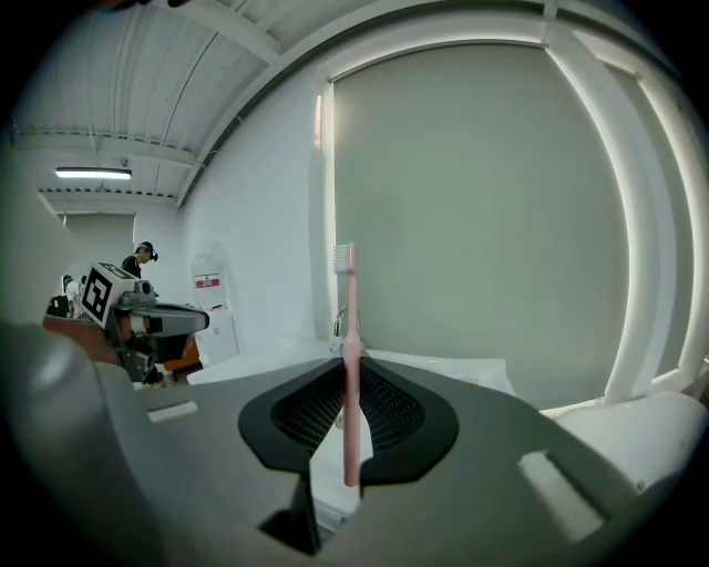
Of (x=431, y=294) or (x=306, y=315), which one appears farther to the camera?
(x=306, y=315)

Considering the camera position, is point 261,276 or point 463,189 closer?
point 463,189

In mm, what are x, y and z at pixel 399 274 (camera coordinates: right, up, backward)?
(180, 22, -705)

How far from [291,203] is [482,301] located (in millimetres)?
961

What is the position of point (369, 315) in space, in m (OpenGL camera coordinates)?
(0.057, -0.169, -0.779)

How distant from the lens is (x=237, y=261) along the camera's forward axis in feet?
3.53

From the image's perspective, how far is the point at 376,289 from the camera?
29.83 inches

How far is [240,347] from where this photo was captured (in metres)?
1.19

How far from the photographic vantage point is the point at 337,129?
2.599ft

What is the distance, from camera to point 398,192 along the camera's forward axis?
678mm

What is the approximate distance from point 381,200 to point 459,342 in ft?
2.29

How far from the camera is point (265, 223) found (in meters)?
0.88

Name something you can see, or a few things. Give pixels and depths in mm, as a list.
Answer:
- slim pink toothbrush (350, 366): 103 mm

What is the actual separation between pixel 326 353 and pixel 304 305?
250 mm

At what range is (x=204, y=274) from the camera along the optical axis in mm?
1086

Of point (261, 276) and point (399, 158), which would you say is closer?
point (399, 158)

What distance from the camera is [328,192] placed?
82.6 centimetres

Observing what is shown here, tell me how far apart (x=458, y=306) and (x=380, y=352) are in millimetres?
356
